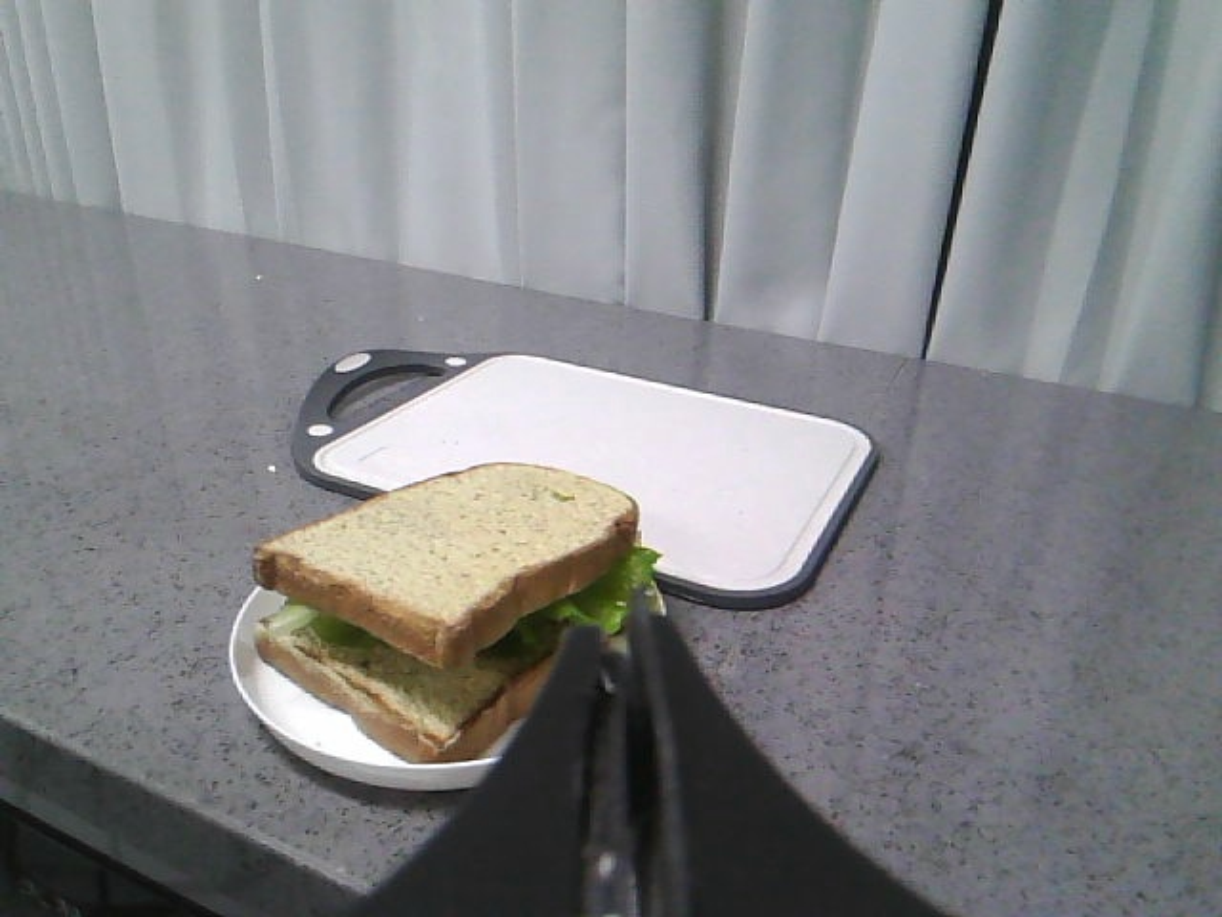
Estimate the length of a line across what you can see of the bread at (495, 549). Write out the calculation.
True size ≈ 13.8 cm
Opposite edges: (336, 615), (628, 496)
Size in pixels = √((628 − 336)² + (615 − 496)²) = 315 px
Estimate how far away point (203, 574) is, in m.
0.469
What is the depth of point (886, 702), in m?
0.399
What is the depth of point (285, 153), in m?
1.019
